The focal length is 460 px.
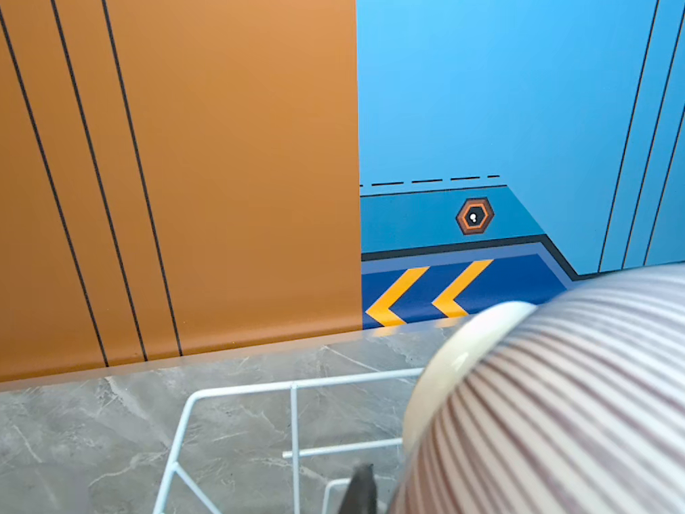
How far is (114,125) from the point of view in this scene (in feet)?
1.398

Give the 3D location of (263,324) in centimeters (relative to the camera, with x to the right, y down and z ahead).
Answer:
(-8.6, 7.0, 54.0)

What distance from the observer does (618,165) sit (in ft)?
1.661

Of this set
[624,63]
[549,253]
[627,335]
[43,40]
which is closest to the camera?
[627,335]

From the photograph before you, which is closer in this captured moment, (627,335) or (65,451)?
(627,335)

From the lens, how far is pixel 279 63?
1.365 ft

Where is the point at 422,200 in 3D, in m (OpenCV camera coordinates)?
(0.090, -0.059, 0.495)

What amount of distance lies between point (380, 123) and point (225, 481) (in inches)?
12.72

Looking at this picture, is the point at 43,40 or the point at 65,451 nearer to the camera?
the point at 43,40

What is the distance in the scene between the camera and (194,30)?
398 mm

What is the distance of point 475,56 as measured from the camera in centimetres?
43.2

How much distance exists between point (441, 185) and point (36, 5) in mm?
378

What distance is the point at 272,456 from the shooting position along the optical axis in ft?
1.306

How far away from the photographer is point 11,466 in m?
0.414

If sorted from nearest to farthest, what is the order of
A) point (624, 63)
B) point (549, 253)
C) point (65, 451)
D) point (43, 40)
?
point (43, 40) → point (65, 451) → point (624, 63) → point (549, 253)

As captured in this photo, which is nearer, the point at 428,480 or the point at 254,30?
the point at 428,480

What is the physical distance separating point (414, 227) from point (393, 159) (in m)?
0.081

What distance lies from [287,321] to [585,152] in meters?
0.394

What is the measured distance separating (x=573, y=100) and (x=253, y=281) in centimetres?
39.8

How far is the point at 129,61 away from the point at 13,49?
82 millimetres

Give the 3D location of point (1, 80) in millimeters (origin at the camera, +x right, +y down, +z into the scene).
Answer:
(-270, -134, 401)

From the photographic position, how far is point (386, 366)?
1.559 feet

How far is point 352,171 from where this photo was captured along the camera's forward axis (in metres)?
0.470
